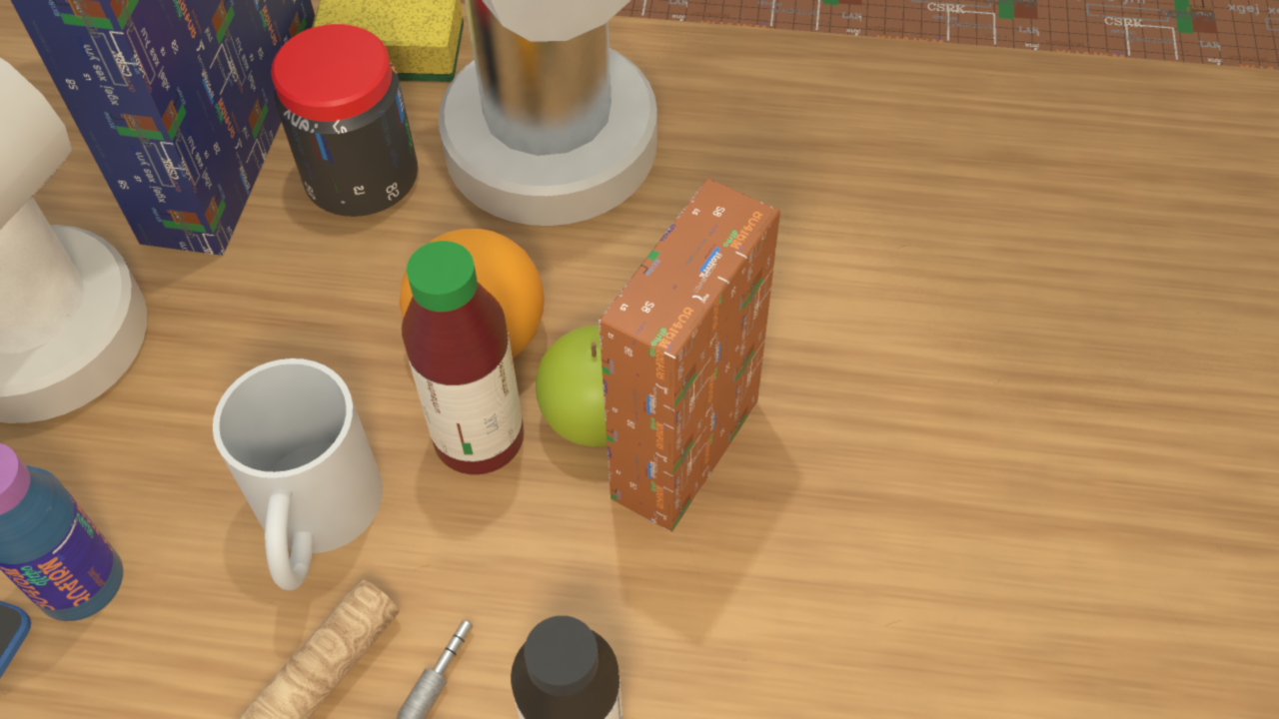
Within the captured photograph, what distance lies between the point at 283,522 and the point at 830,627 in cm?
26.6

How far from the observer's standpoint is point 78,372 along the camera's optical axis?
0.699m

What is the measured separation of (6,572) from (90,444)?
0.113 meters

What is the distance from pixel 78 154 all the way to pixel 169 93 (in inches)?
6.86

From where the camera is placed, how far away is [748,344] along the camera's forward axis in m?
0.640

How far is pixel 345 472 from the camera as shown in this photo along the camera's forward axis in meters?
0.631

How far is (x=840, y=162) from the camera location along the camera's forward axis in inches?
31.96

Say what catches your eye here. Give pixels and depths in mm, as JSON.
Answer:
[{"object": "box", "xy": [686, 351], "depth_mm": 550}, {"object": "mug", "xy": [289, 435], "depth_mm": 688}]

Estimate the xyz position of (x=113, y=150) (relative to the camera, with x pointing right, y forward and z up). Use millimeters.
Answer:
(-283, 710, 113)

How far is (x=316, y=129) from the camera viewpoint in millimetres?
726

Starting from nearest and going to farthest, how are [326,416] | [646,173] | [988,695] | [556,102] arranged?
[988,695] → [326,416] → [556,102] → [646,173]

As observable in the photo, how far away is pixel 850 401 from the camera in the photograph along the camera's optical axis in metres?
0.717

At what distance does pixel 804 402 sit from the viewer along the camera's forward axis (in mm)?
717

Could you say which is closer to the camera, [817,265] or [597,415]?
[597,415]

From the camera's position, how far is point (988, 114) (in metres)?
0.832

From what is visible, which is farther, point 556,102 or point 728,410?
point 556,102

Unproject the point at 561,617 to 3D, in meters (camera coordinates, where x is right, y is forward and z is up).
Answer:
(-0.033, 0.549, -0.107)

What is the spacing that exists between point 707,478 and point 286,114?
307 millimetres
